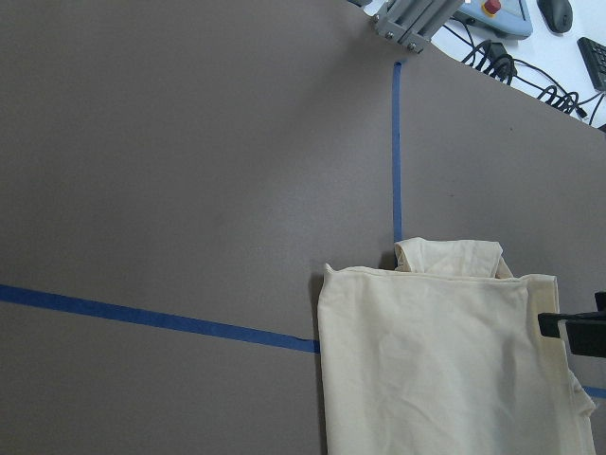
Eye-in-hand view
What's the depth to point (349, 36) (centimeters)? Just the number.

49.8

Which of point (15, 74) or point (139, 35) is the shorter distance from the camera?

point (15, 74)

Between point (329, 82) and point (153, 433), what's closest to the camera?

point (153, 433)

